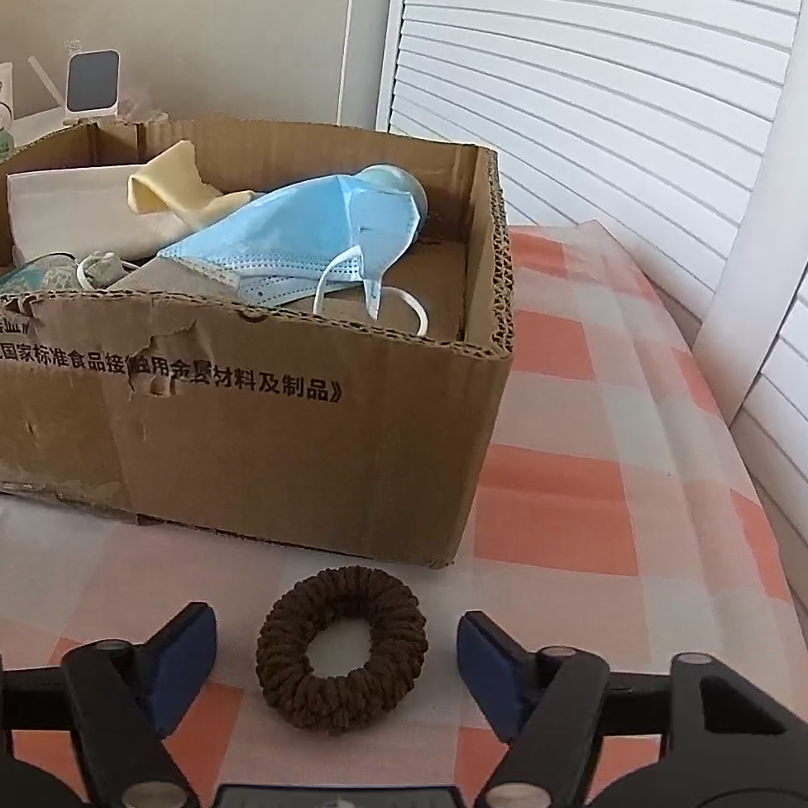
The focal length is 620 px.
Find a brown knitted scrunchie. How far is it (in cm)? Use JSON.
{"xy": [338, 703], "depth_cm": 13.9}
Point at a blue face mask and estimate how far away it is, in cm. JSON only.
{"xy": [319, 236], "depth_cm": 26.1}
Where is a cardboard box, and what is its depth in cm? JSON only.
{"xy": [287, 427], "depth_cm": 14.9}
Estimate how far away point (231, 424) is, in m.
0.152
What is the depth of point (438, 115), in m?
0.691
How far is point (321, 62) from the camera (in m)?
0.822
